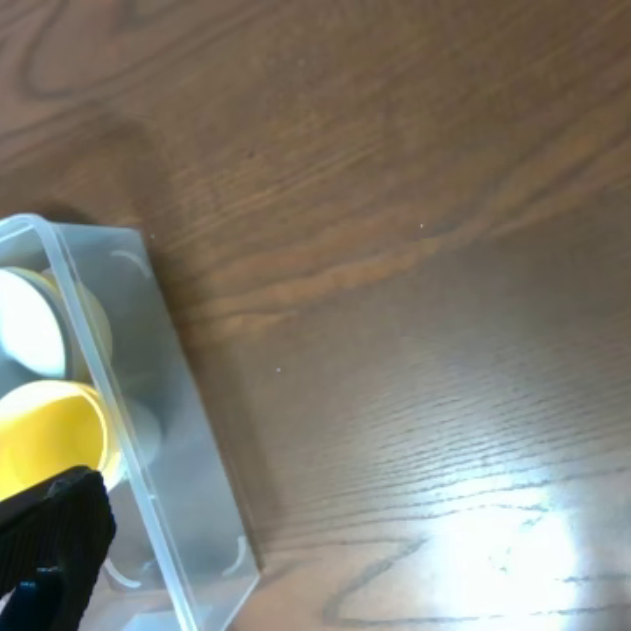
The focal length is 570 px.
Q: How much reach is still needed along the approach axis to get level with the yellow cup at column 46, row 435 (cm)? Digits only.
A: 22.6
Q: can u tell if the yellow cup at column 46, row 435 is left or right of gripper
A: left
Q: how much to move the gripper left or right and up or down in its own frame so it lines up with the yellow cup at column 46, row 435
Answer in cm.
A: left 21.3, down 15.2
